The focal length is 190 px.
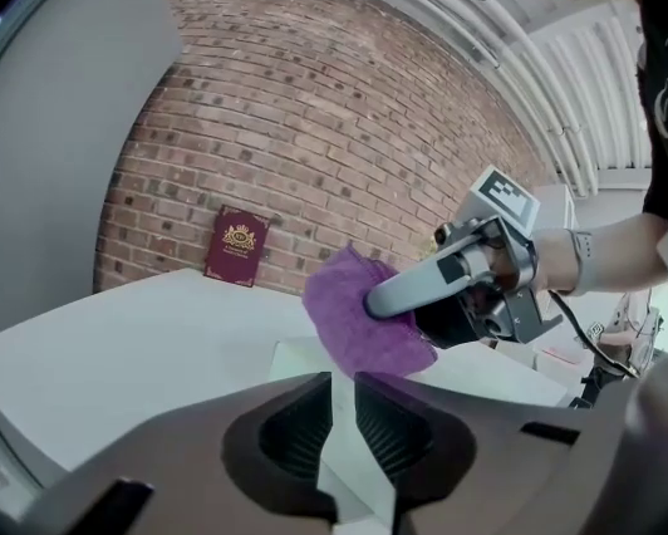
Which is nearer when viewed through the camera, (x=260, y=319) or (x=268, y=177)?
(x=260, y=319)

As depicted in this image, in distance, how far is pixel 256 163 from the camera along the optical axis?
0.572 metres

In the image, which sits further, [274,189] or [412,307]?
[274,189]

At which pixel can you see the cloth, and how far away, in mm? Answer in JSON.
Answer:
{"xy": [352, 319], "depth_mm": 138}

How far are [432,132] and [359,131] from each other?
390mm

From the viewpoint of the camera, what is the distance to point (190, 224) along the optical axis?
0.538 m

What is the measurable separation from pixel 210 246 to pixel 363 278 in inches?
21.38

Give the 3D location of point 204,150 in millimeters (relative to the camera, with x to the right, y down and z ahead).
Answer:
(-434, -396, 516)

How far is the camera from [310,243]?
2.143ft

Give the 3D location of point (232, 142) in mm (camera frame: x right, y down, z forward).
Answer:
(-340, -421, 539)

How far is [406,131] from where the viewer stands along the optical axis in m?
0.696

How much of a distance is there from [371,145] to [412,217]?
1.111ft

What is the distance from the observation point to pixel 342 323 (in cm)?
13.8

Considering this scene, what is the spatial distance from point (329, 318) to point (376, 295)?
0.131 ft

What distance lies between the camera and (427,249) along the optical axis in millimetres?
496

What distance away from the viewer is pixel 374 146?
67.0 cm

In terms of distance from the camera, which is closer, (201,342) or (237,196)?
(201,342)

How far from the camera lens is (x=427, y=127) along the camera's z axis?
72.1 centimetres

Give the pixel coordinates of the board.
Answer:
(301,361)
